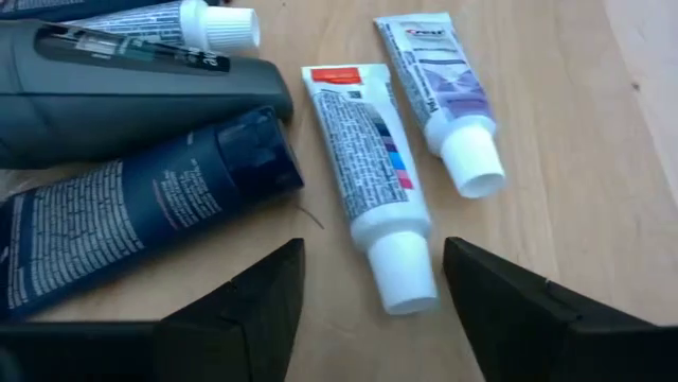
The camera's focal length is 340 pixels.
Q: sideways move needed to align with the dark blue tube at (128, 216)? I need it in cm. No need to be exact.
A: Left 7 cm.
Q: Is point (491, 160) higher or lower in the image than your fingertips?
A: Higher.
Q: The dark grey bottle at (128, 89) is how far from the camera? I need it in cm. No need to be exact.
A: 10 cm.
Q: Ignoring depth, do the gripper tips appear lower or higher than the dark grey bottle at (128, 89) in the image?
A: Lower.
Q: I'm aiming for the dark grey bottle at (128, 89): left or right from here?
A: Left.
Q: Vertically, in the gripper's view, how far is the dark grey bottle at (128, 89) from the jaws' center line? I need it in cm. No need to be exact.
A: Up 5 cm.
